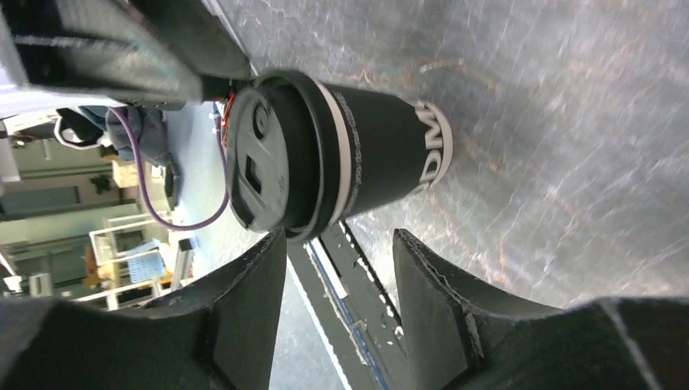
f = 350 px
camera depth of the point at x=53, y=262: 439.9 centimeters
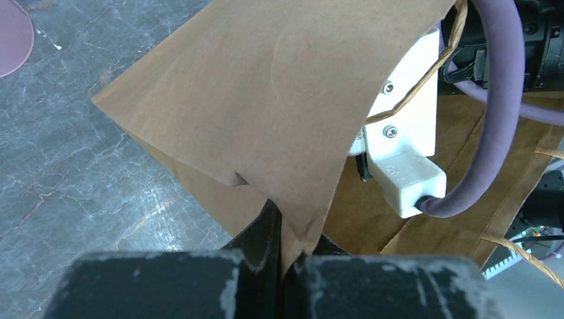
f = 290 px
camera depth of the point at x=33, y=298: 31.6 centimeters
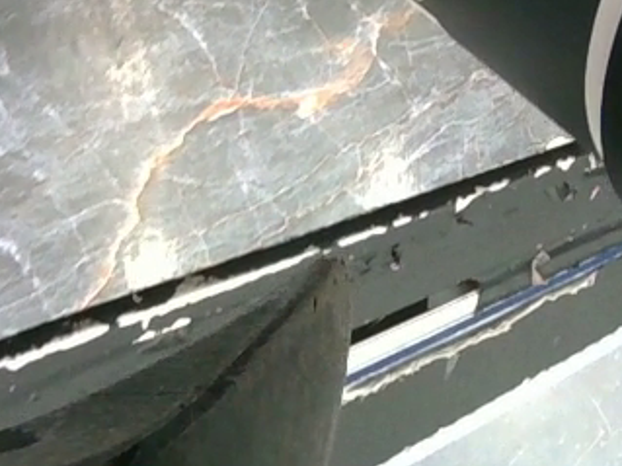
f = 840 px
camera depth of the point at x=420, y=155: 26.9 centimeters
